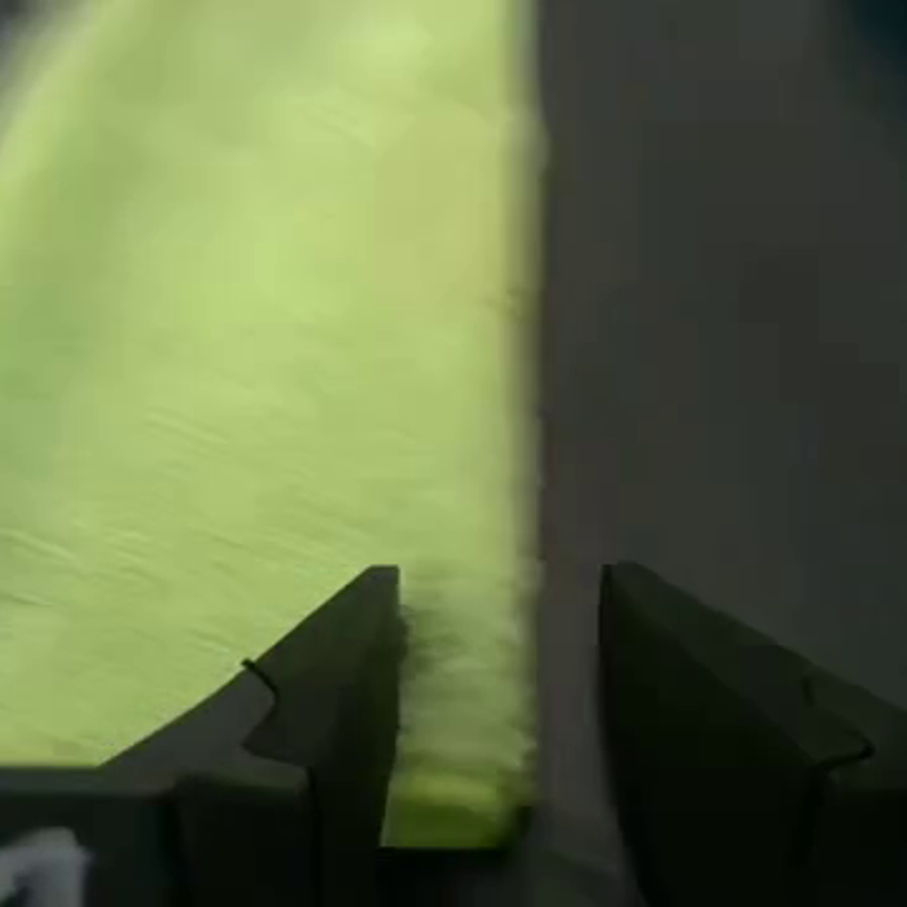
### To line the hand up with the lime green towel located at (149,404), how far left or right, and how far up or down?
You'd go 0.058m to the left and 0.014m up.

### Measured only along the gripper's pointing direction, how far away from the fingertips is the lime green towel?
Close to 0.041m.

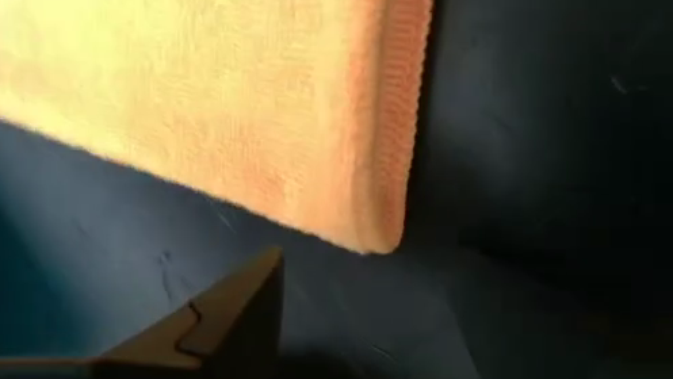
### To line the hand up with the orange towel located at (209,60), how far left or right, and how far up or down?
You'd go 0.040m to the left and 0.049m up.

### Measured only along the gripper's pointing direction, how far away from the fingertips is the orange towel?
Close to 0.015m.

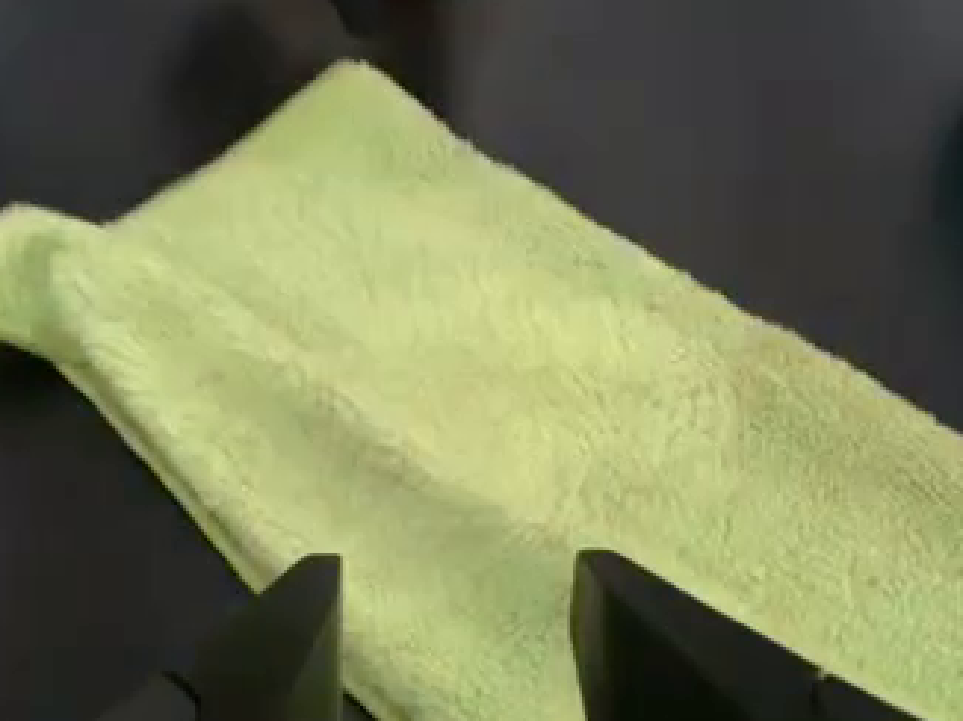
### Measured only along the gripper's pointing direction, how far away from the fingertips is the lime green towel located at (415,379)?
Close to 0.121m.

